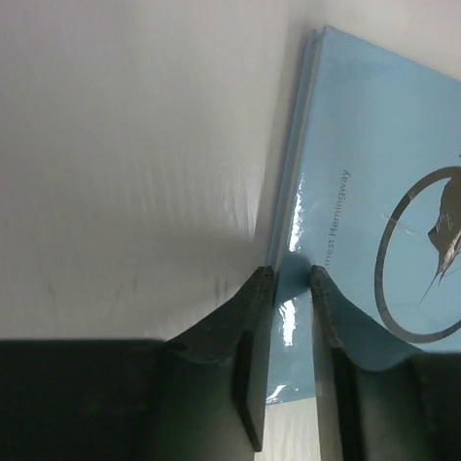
**Gripper needs to go left or right to reach the light blue book? Answer in a sentence.**
The light blue book lies to the gripper's right.

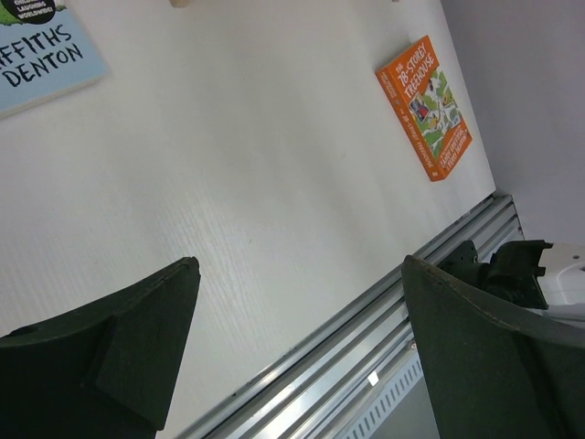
**Gripper needs to go left or right to reach the light blue book? Answer in a sentence.**
The light blue book lies to the gripper's left.

